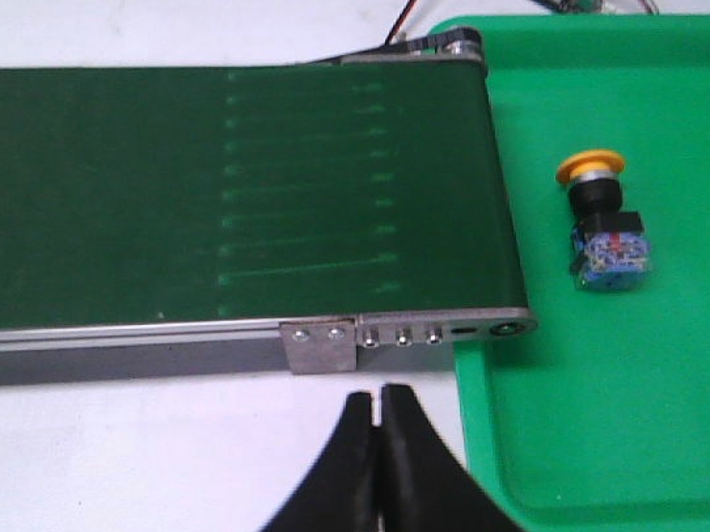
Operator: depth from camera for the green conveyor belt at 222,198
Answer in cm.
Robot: 30.7 cm.
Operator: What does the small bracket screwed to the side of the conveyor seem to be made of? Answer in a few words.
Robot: Silver-coloured metal
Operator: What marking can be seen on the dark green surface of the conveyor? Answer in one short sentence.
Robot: It has a row of thin, lighter green parallel lines.
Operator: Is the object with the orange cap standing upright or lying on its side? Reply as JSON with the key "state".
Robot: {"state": "lying on its side"}
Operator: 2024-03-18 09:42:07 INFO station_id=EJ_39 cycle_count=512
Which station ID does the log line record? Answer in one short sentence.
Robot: The station ID is EJ_39.
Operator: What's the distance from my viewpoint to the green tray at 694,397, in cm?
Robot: 33.2 cm.
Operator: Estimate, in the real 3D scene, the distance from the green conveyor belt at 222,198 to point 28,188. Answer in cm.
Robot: 8.9 cm.
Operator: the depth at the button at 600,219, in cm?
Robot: 34.7 cm.
